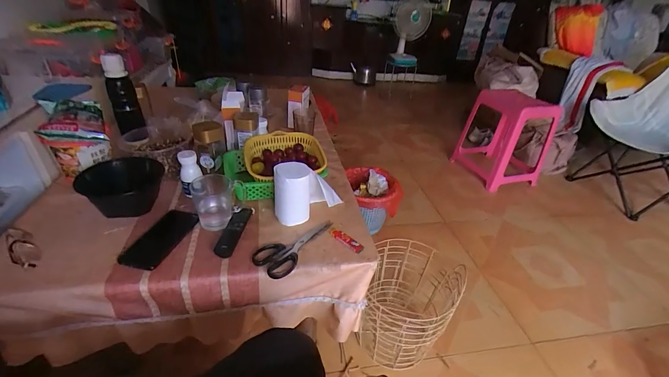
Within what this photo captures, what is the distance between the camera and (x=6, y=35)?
105.3 centimetres

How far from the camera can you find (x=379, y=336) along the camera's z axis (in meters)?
0.807

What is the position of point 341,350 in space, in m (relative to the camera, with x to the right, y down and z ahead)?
(0.023, 0.491, 0.953)

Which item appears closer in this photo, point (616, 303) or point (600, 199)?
point (616, 303)

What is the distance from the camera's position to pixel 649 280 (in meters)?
1.241

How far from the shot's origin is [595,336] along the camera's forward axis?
1.002m

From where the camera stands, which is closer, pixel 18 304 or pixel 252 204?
pixel 18 304

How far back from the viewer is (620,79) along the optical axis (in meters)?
1.717

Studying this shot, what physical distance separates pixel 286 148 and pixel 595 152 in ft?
6.098

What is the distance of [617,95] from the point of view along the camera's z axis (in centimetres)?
169.6

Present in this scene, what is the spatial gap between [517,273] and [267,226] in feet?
3.433

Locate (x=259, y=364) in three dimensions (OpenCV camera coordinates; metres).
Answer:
(-0.097, 0.229, 0.410)

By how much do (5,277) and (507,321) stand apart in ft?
4.180

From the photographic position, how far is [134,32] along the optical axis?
1.555 meters

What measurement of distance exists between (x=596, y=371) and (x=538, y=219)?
75.6cm

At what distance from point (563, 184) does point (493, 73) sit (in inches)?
31.81

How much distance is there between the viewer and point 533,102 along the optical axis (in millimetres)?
1712

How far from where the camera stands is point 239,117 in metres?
0.846

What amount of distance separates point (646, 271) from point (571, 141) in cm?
79.2

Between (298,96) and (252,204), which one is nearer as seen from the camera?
(252,204)

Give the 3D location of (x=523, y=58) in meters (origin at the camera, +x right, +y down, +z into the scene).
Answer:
(1.192, -0.819, 1.988)

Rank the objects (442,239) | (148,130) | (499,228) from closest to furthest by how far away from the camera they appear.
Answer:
(148,130) → (442,239) → (499,228)

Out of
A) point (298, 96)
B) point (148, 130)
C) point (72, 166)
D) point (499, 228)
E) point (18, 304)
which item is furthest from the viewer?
point (499, 228)
